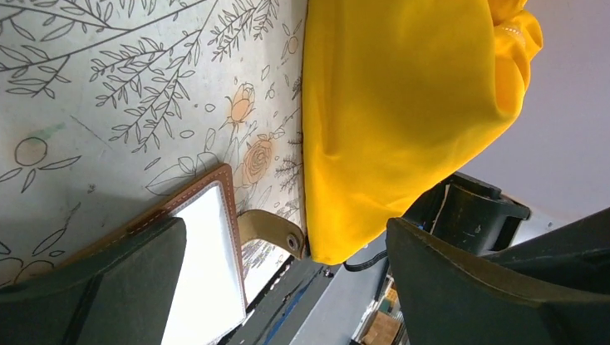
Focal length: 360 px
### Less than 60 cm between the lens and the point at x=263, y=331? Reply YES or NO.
YES

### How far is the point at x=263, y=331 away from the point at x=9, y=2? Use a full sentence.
The distance separating the point at x=263, y=331 and the point at x=9, y=2 is roughly 27.8 cm.

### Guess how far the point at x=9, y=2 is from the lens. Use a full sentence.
Seen from the camera, the point at x=9, y=2 lies at a depth of 8.0 cm.

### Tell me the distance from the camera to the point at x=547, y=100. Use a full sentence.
The point at x=547, y=100 lies at roughly 57.0 cm from the camera.

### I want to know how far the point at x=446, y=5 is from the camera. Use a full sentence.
The point at x=446, y=5 has a depth from the camera of 15.5 cm.

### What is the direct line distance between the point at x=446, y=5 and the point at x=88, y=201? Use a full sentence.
The Euclidean distance from the point at x=446, y=5 to the point at x=88, y=201 measures 16.1 cm.

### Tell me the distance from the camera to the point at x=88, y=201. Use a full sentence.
The camera sees the point at x=88, y=201 at a depth of 11.5 cm.

